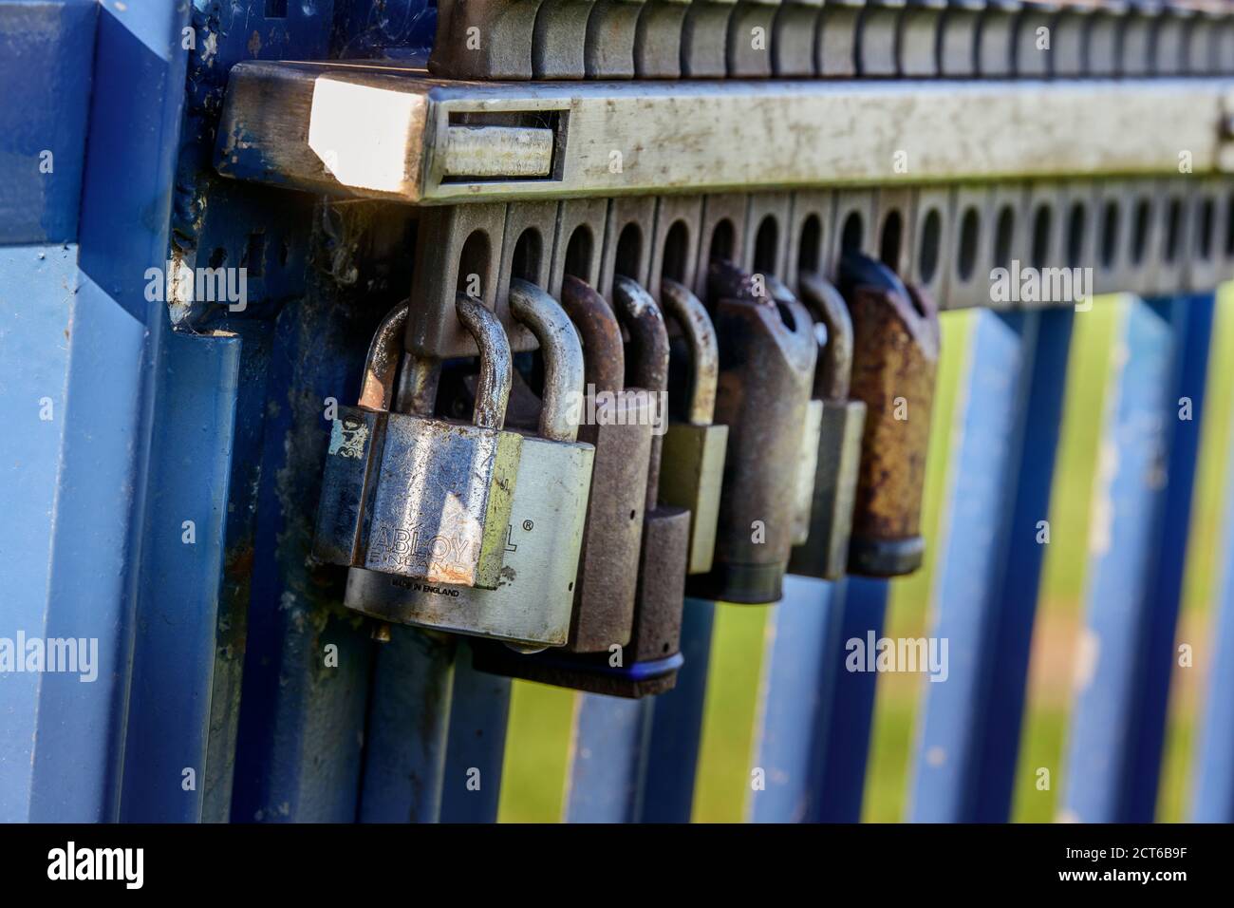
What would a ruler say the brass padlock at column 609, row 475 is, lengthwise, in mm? close to 87mm
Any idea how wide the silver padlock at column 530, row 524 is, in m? Around 0.056m, I'd say.
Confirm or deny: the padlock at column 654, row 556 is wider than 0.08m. no
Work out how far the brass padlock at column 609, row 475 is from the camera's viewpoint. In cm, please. Depth: 68.0cm.
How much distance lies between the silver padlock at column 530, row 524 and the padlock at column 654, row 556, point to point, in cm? 6.0cm or so.
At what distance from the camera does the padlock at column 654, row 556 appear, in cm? About 70.4cm from the camera.
